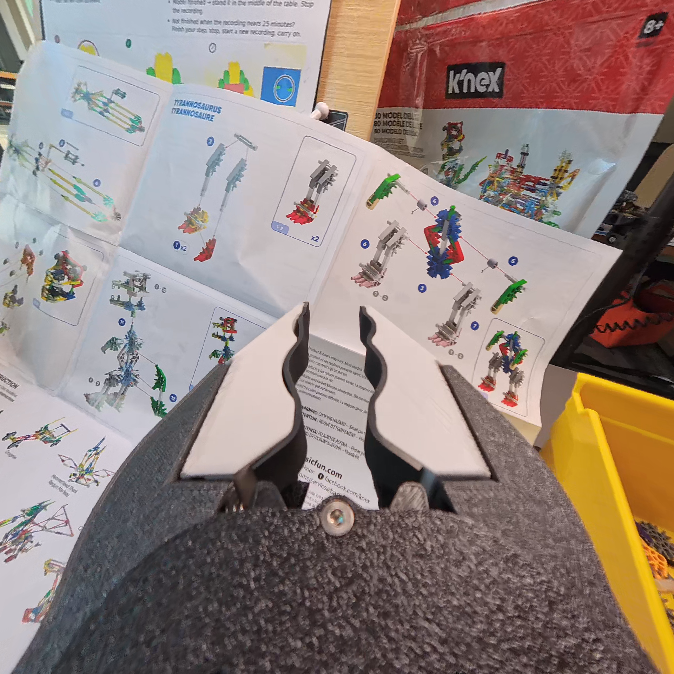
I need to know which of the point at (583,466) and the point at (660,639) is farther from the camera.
The point at (583,466).
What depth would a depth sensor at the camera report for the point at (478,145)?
About 9.6 inches.
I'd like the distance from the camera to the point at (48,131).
About 10.1 inches.
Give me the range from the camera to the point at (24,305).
About 10.5 inches.
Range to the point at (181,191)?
About 8.9 inches.
